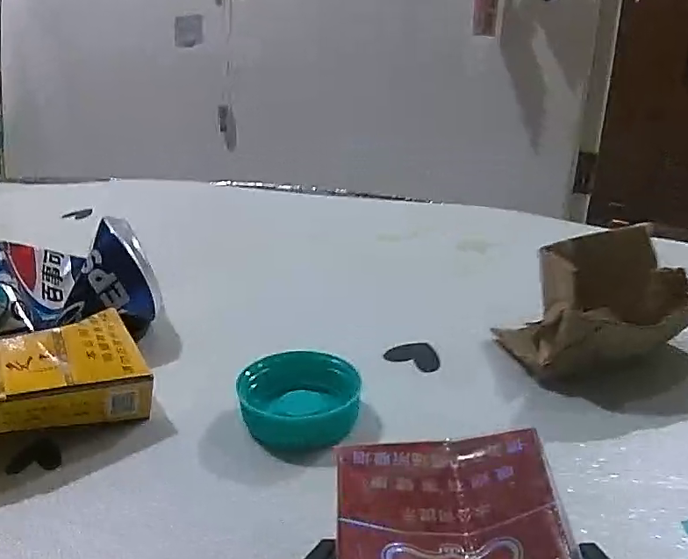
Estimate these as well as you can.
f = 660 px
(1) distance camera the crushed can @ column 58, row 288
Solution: ~33 centimetres.
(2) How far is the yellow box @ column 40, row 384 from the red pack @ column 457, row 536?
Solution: ~17 centimetres.
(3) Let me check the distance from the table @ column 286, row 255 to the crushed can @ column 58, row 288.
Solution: ~15 centimetres.
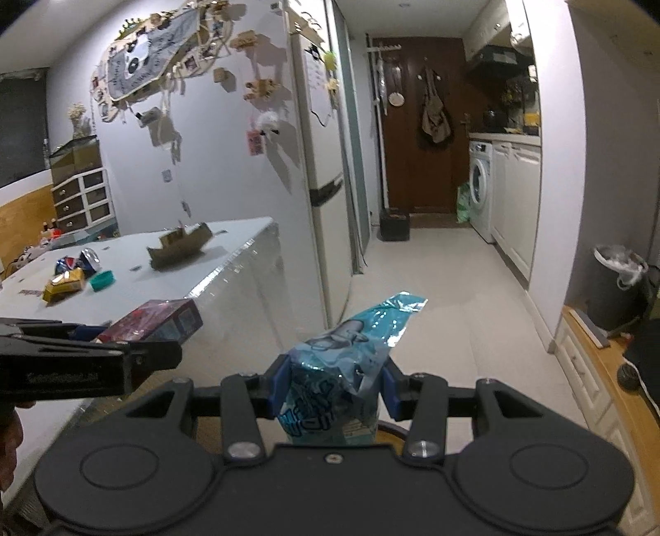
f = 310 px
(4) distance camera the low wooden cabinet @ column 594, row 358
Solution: ~76 centimetres.
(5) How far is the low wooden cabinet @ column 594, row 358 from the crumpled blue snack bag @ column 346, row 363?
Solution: ~111 centimetres.
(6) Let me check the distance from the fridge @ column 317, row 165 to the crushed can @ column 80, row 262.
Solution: ~92 centimetres.
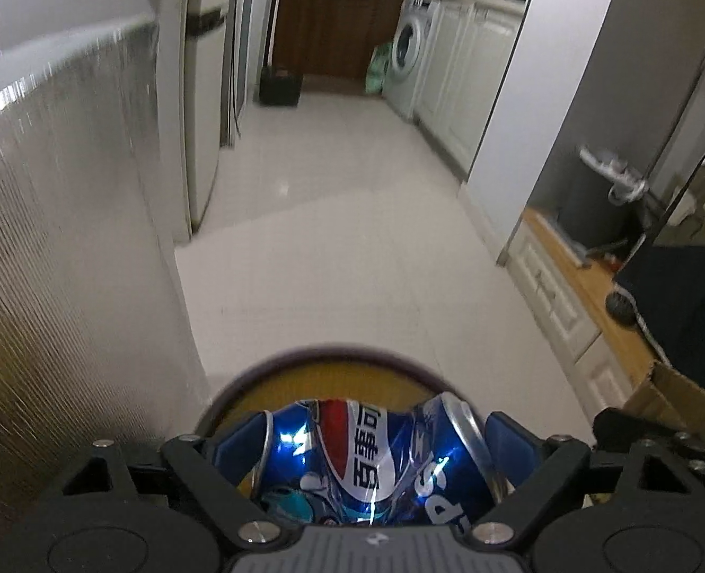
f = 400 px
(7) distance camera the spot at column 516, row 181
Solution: ~125 centimetres.
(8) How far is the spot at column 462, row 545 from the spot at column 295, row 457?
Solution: ~7 centimetres.
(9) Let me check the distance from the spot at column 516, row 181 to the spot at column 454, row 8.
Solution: ~114 centimetres.
